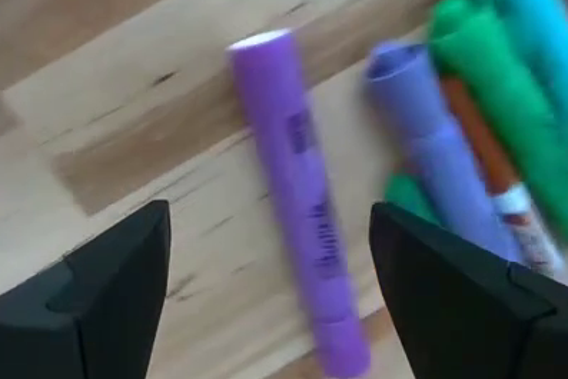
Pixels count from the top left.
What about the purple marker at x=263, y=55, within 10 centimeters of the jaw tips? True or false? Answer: True
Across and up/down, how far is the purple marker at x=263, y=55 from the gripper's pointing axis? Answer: Move the gripper 0.3 centimeters left and 3.6 centimeters up.
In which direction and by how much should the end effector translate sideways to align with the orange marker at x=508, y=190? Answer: My estimate is 8.6 centimeters right.
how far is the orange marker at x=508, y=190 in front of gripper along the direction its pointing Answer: About 5.2 centimeters along the axis.
